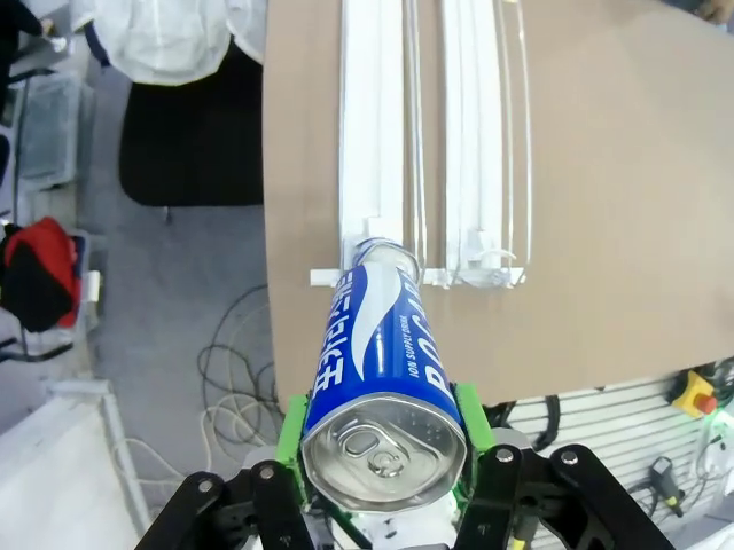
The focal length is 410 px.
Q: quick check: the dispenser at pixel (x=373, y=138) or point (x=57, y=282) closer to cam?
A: the dispenser at pixel (x=373, y=138)
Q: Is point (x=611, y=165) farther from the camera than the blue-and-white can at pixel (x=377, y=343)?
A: yes
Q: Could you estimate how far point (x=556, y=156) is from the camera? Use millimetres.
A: 455 mm
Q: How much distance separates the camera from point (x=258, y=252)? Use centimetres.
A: 133.6 cm
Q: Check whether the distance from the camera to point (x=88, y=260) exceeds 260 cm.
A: no
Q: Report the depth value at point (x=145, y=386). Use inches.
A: 54.3 in
